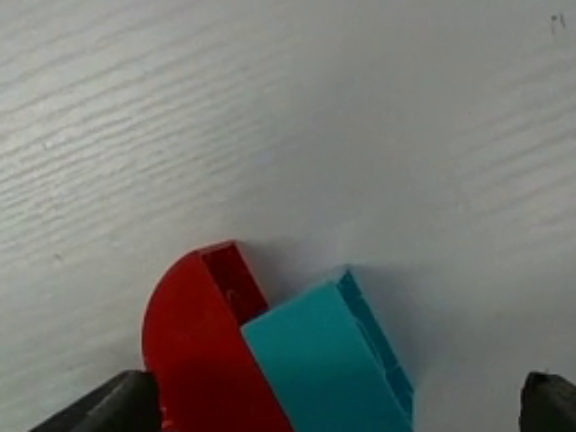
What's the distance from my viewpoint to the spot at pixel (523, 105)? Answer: Roughly 17.6 cm from the viewpoint.
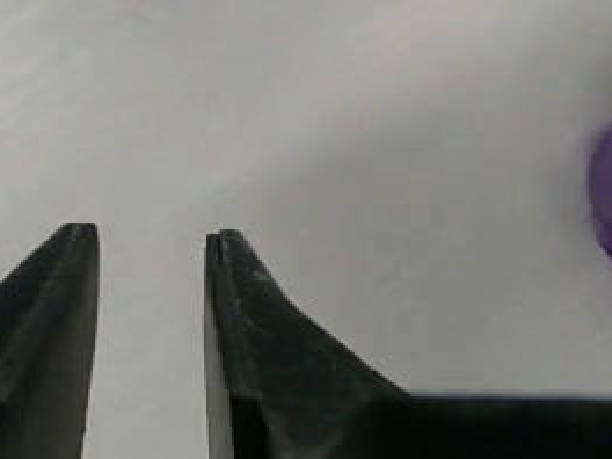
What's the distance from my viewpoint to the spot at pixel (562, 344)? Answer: Roughly 25.1 cm from the viewpoint.
